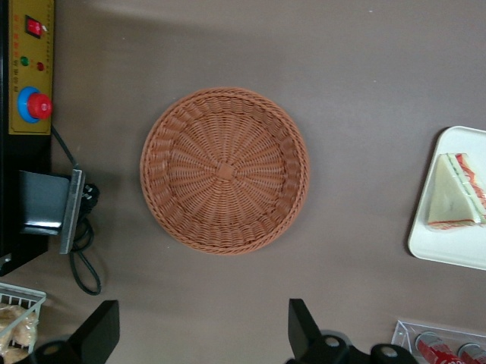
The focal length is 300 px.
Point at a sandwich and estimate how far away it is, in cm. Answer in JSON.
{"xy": [458, 201], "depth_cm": 51.1}
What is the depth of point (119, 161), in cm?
55.9
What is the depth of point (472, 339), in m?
0.616
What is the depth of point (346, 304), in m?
0.605
